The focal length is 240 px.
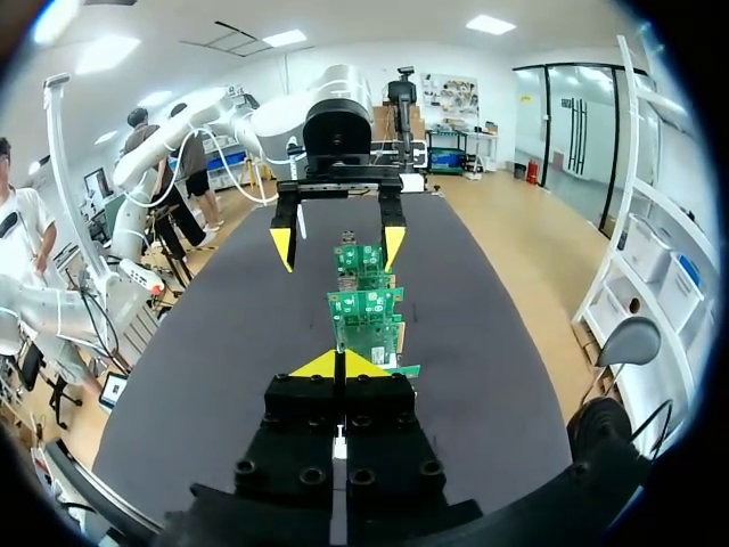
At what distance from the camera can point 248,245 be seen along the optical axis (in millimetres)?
613

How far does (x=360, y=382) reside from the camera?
0.257ft

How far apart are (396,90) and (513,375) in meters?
2.42

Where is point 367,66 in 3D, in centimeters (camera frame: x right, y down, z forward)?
(26.9, -303.8, 272.1)

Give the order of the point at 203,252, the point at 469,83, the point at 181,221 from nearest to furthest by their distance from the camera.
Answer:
the point at 181,221 → the point at 203,252 → the point at 469,83

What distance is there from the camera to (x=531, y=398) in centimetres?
20.4

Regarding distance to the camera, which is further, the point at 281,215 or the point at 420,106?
the point at 420,106

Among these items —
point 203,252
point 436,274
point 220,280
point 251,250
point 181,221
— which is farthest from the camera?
point 203,252

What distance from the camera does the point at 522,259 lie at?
155.9 cm

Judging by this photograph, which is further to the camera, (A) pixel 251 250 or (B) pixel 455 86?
(B) pixel 455 86

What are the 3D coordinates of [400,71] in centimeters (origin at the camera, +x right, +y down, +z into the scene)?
(48.5, -186.5, 170.3)

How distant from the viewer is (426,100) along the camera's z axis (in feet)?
9.91

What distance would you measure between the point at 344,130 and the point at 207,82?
4857 millimetres

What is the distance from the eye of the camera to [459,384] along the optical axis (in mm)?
251

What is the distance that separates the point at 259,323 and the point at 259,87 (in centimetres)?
423.6

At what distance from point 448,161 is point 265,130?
3759mm

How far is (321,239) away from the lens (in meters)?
0.58

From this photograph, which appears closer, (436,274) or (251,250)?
(436,274)

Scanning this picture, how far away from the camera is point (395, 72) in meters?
2.75

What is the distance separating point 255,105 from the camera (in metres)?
3.15

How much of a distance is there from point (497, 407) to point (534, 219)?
106.60 inches

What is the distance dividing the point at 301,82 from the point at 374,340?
4090mm

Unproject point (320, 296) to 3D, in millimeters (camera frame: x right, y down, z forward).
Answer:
(-51, 54, 420)
